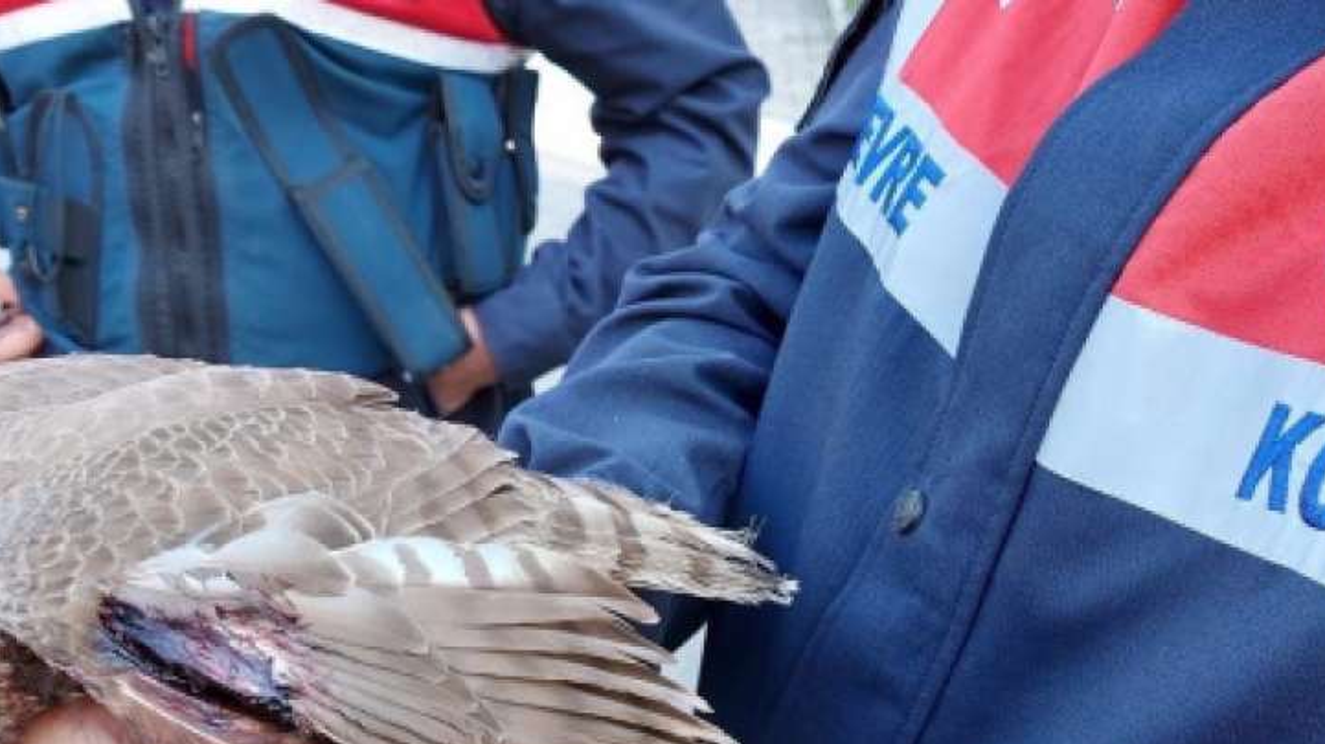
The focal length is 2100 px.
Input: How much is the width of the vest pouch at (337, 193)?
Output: 0.2 ft.
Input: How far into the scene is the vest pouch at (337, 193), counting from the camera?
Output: 4.8 ft.
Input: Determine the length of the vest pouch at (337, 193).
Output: 0.9 ft.
